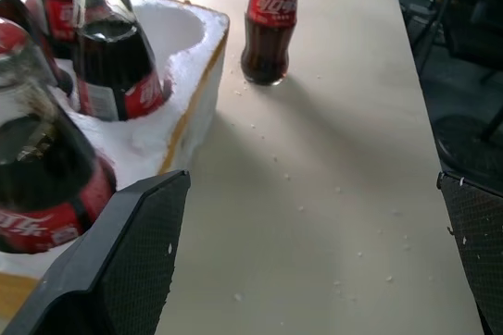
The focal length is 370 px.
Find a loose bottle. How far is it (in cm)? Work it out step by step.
Position in the image: (267, 19)
Endpoints: (247, 5), (297, 10)
Apparent size = √((297 − 247)² + (10 − 5)²) = 50 px
True size ≈ 5.1 cm
Depth = focal length × true size ÷ apparent size = 370 × 5.1 ÷ 50 = 37.7 cm
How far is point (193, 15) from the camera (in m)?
0.302
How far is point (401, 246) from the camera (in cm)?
30.0
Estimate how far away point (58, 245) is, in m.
0.162
